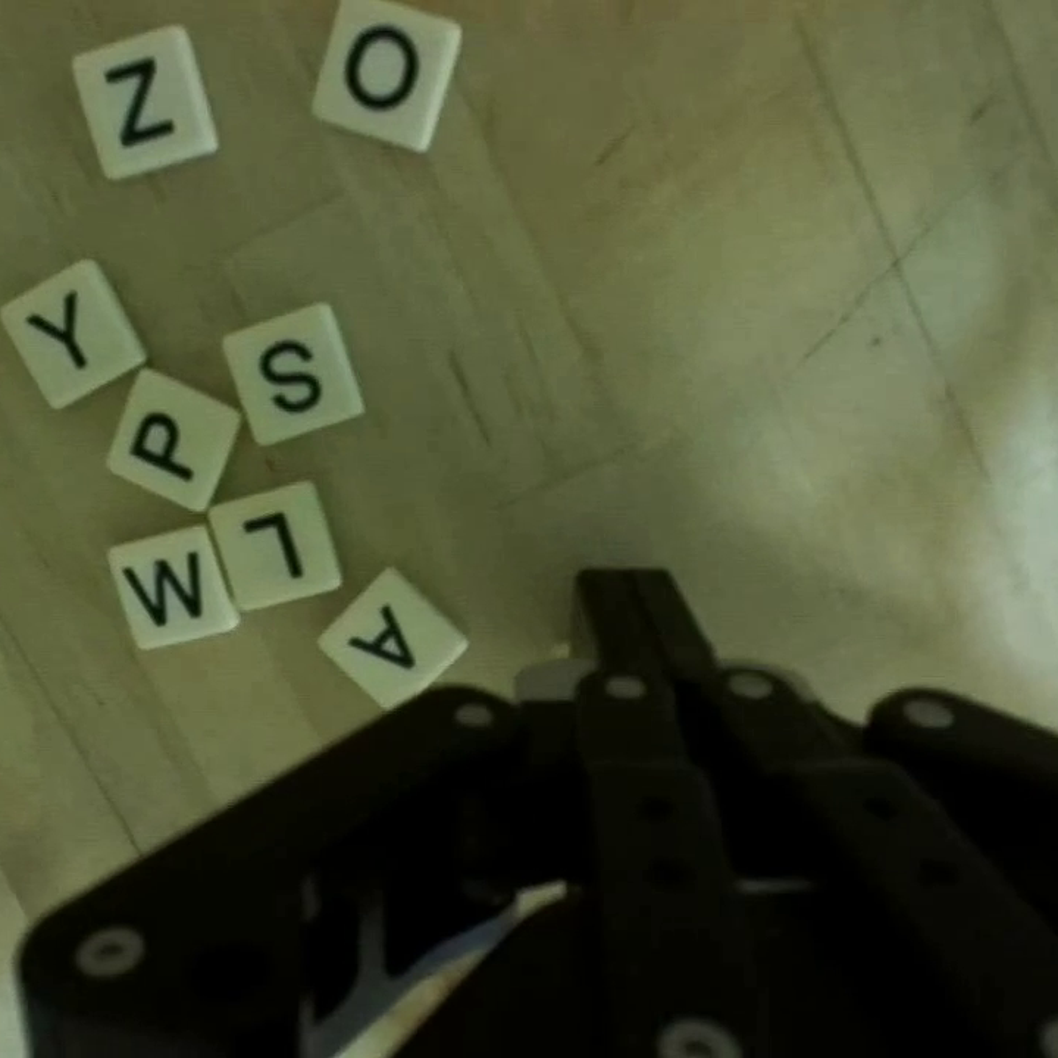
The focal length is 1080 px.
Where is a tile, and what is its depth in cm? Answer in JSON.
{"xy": [138, 75], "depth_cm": 16.6}
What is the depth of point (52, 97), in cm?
17.3
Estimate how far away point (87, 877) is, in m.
0.204
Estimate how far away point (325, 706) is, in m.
0.189
